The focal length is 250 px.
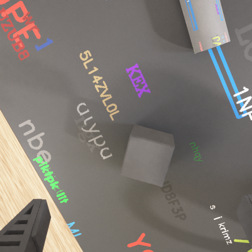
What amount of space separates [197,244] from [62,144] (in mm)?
131

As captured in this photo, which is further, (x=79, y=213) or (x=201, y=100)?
(x=79, y=213)

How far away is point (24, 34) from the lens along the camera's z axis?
6.92 inches

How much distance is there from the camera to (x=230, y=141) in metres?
0.174

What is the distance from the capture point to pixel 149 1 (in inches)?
6.30

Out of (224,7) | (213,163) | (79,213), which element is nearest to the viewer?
(224,7)

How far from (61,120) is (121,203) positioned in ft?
0.258

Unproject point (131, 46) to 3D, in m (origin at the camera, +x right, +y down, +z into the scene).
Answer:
(0.004, -0.053, 0.168)

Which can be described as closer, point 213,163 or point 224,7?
point 224,7

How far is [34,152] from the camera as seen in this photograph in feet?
0.646

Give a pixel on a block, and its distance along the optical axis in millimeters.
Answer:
(148, 155), 155 millimeters

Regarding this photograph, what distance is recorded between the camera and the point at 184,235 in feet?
0.645

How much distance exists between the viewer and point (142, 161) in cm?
15.6

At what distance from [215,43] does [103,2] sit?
0.251ft

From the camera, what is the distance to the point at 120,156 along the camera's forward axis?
0.188 meters

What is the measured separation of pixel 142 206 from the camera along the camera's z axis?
19.5cm

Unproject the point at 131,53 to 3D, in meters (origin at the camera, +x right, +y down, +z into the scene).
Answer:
(0.004, -0.049, 0.169)

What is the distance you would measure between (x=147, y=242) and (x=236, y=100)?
5.07 inches
